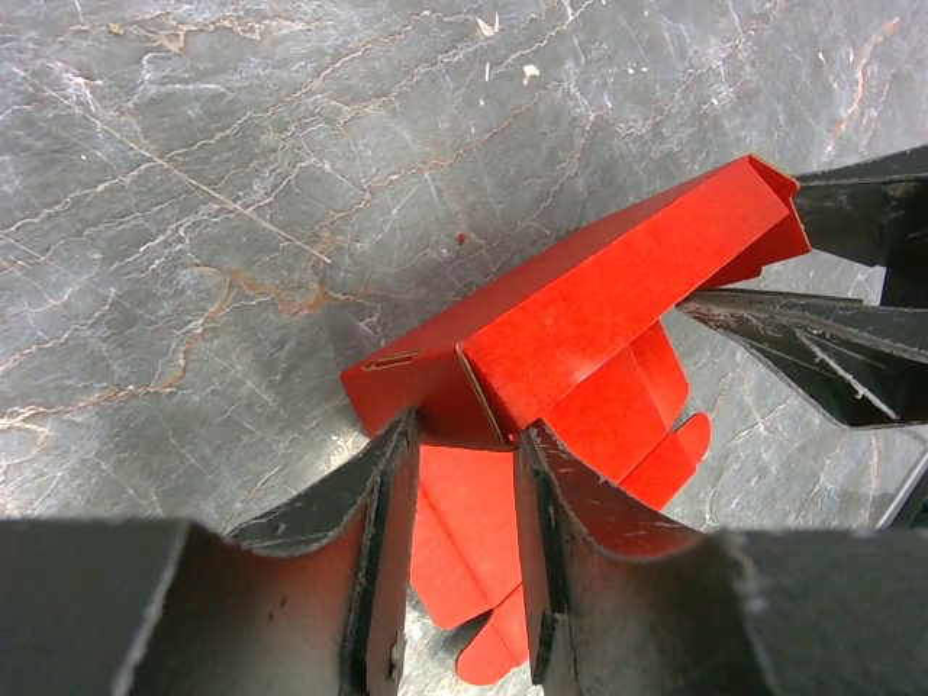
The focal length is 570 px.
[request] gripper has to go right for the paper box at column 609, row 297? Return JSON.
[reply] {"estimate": true}
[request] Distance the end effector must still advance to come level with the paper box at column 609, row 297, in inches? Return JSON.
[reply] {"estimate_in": 0.7}
